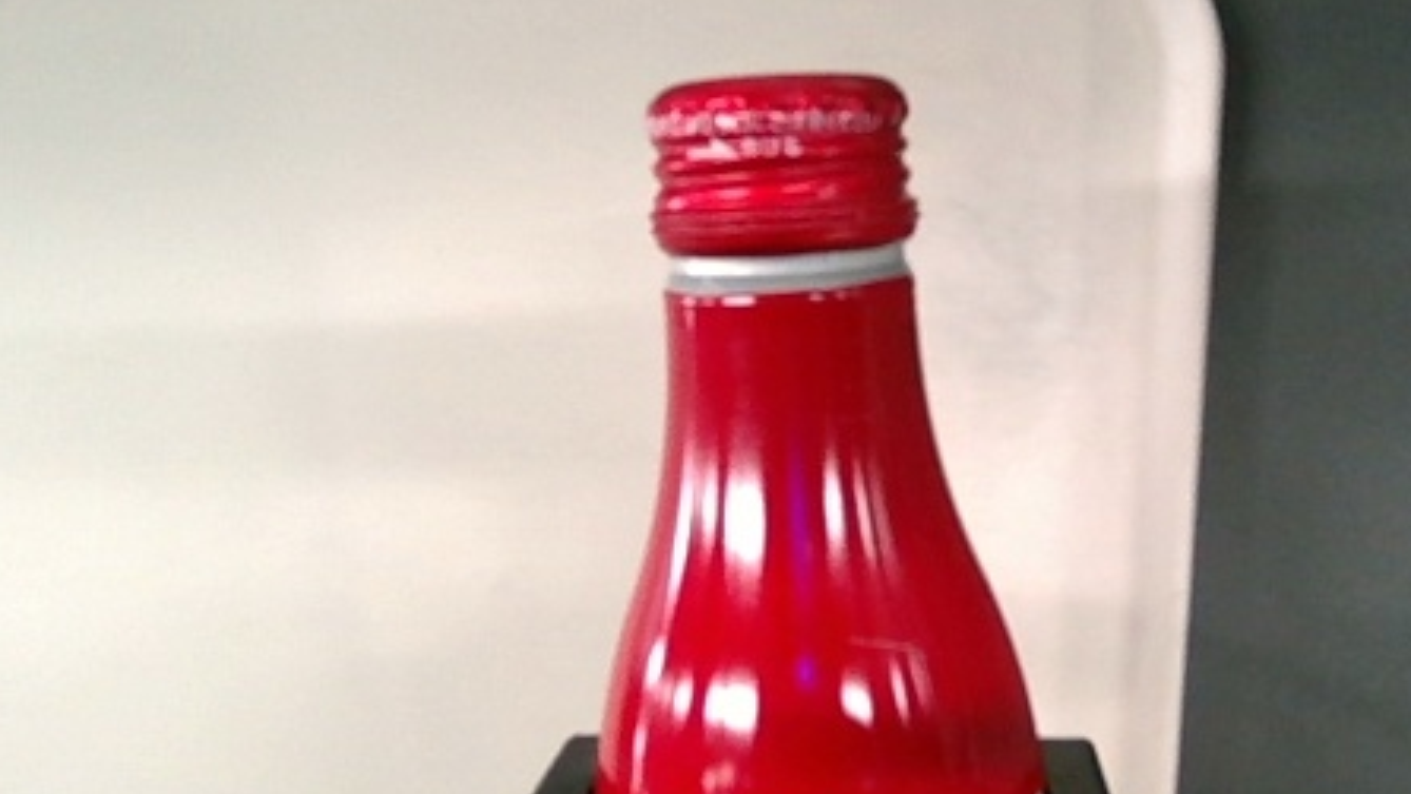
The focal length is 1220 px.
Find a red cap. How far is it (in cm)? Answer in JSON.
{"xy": [773, 162], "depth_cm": 11.2}
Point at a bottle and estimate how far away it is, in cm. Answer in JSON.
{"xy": [817, 773], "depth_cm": 11.2}
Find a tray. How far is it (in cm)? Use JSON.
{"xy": [261, 264], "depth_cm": 26.9}
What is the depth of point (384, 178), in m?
0.262
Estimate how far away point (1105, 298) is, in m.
0.243
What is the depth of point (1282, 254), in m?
0.238
